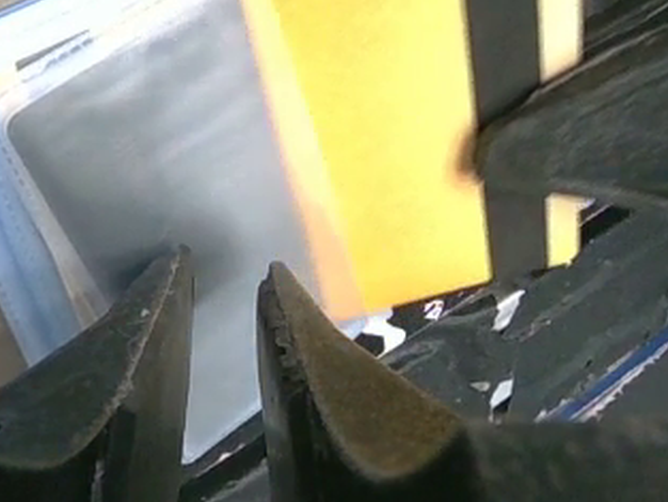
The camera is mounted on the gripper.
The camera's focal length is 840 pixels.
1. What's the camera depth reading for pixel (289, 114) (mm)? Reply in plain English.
That's 148mm.
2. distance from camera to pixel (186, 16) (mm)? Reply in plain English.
About 132mm from the camera.
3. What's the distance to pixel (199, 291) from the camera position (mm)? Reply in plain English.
155mm.
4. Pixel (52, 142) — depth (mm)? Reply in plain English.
Close to 128mm.
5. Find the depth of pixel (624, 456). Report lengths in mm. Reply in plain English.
36mm.
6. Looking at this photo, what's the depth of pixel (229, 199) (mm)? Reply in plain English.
150mm, roughly.
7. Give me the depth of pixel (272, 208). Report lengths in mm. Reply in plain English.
Somewhere near 157mm.
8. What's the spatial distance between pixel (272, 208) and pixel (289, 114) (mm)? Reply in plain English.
roughly 19mm
